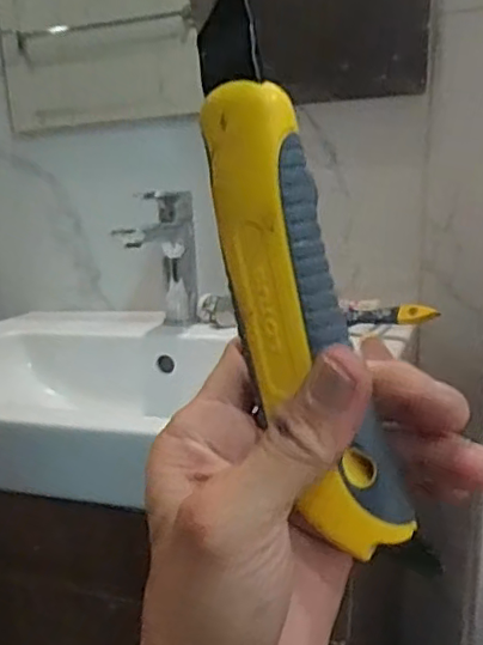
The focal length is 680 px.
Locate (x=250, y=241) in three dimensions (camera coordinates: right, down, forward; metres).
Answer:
(0.002, -0.023, 0.207)

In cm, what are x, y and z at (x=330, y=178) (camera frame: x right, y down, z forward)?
(9.9, -15.9, 81.8)

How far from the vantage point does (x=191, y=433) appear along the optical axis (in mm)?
220

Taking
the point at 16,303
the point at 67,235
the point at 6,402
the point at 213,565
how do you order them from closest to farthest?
the point at 213,565 → the point at 6,402 → the point at 67,235 → the point at 16,303

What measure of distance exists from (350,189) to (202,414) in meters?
0.641

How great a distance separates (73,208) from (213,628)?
2.812 ft

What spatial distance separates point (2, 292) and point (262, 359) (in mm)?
994

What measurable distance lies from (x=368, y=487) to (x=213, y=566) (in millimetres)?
52

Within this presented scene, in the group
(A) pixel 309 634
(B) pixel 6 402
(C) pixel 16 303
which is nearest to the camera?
(A) pixel 309 634

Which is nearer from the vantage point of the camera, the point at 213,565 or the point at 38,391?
the point at 213,565

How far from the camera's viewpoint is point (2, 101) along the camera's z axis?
1002 mm

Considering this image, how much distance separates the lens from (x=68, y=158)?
0.943m

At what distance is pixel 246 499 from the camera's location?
0.185 m

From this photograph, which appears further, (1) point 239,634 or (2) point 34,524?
(2) point 34,524

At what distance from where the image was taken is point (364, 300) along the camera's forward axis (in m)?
0.828

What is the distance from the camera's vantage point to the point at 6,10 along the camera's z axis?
229.5cm

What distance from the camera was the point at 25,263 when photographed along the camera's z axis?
3.443 ft

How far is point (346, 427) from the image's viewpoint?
0.185m

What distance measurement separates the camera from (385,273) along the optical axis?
2.798 ft

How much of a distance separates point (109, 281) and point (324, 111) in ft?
1.241

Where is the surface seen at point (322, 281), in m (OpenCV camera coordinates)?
(0.023, -0.011, 0.204)

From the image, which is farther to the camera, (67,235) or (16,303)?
(16,303)

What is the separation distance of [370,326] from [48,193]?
48.1cm
